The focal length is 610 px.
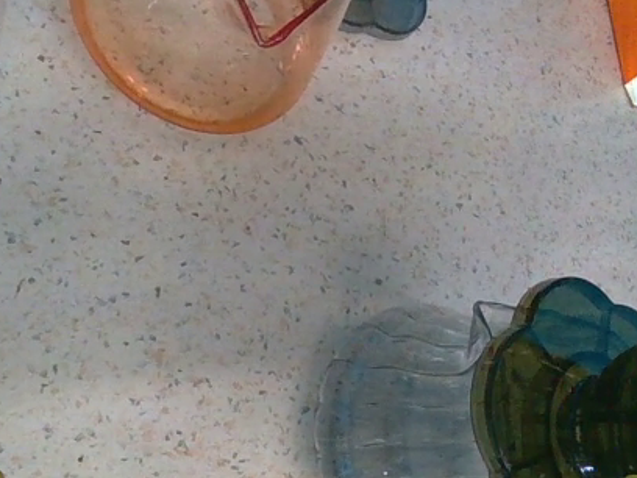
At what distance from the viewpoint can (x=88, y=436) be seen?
202mm

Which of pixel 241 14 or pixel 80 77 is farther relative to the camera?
pixel 241 14

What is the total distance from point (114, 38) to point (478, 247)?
0.660 ft

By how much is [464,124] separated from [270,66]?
11.8 cm

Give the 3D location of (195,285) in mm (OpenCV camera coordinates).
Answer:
(-48, 18, 237)

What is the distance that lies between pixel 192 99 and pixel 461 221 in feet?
0.493

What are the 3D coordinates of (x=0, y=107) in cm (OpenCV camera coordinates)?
(-11.4, -4.7, 21.7)

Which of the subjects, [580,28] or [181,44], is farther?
[580,28]

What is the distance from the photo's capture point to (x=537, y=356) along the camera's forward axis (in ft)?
0.580

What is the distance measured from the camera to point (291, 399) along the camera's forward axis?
0.245 metres

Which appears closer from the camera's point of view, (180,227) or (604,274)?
(180,227)

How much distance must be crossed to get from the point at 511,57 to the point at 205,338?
0.262m

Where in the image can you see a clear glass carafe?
(403, 456)

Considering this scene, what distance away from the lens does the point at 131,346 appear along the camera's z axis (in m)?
0.218

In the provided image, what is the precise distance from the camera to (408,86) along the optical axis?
1.068 ft

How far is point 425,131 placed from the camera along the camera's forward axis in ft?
1.063

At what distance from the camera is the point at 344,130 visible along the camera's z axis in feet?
0.969

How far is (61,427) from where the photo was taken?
199 millimetres
